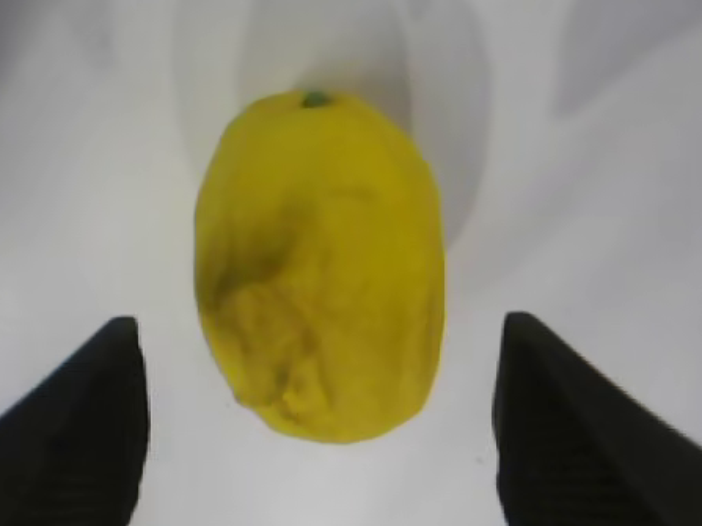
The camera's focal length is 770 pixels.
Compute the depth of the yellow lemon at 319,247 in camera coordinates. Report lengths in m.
The yellow lemon at 319,247 has a depth from the camera of 0.123 m.
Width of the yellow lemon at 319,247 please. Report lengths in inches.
The width across the yellow lemon at 319,247 works out to 1.7 in.
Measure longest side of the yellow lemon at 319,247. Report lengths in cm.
The estimate for the length of the yellow lemon at 319,247 is 6.3 cm.
